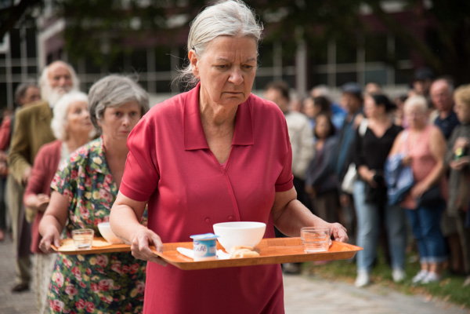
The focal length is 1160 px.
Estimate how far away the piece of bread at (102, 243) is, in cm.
596.8
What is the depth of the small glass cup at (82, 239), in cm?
580.6
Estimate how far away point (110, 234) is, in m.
6.01
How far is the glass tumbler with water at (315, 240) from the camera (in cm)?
449.5
